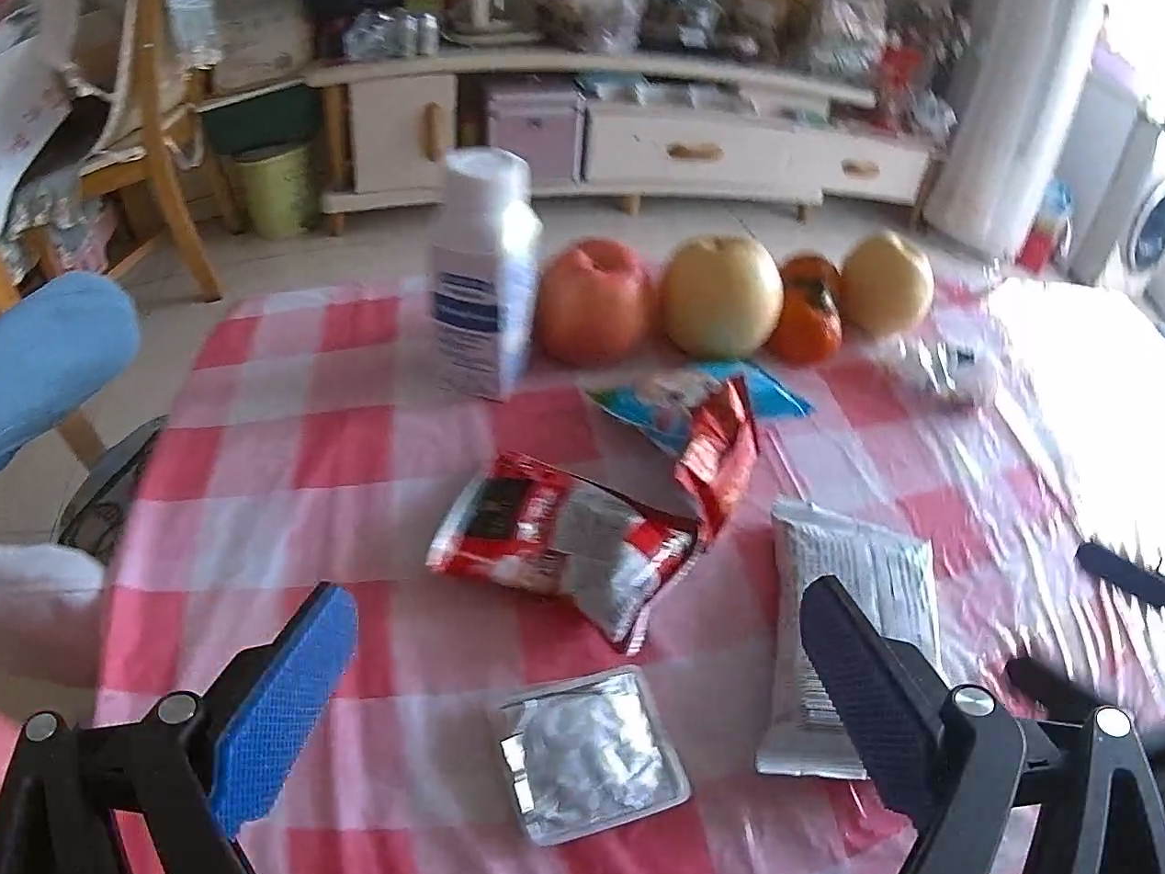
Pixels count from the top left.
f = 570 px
- Ignore everything else; how wide is the white bottle?
- 0.054 metres.
- How far is the white bottle from where the picture was taken?
- 0.248 metres.
- In three-dimensional space, how far apart are the white bottle at column 484, row 238 and the red snack wrapper at column 535, row 528?
- 0.133 metres.
